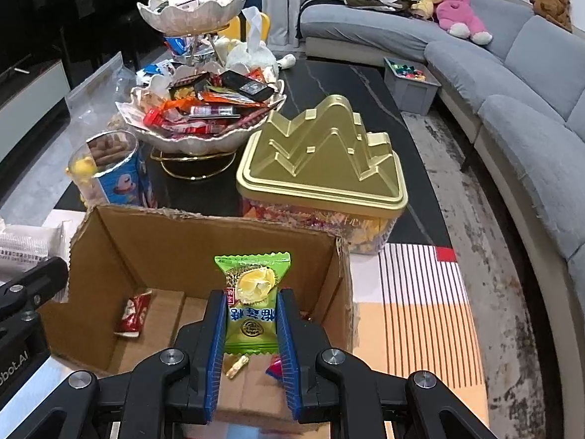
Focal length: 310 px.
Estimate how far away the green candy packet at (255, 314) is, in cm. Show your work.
True span ≈ 4.1 cm
Opposite edges: (252, 255), (257, 353)
Span in pixels = √((257 − 252)² + (353 − 255)²) = 98 px
Depth = focal length × true span / span in pixels = 310 × 4.1 / 98 = 13.0 cm
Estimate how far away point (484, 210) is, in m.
0.981
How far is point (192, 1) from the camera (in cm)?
38.9
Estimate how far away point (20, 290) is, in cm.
10.3
